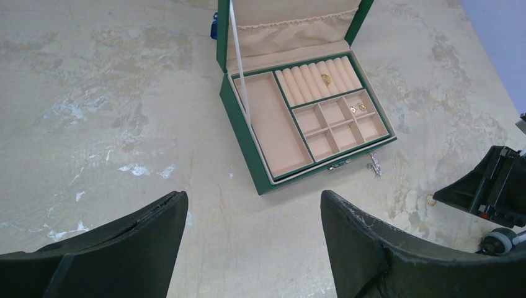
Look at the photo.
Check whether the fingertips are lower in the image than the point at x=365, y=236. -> No.
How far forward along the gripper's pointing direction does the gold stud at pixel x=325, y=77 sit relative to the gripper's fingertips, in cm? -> 28.2 cm more.
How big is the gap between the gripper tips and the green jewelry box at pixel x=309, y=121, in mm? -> The gap is 270 mm.
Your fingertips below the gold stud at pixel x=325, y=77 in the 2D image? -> Yes.
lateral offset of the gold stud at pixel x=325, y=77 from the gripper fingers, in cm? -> 10.0 cm right, more or less.
